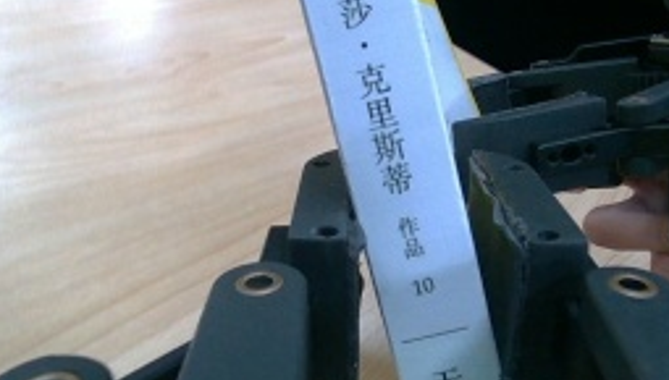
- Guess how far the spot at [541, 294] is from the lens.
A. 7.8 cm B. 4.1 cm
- A
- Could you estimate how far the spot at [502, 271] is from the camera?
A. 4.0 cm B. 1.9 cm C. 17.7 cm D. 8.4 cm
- D
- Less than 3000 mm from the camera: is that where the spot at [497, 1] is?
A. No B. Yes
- B
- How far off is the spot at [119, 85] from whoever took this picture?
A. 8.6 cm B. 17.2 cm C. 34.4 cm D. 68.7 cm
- C
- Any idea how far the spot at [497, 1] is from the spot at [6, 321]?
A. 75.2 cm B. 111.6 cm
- B
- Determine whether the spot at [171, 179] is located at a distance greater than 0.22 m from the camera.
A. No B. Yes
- B
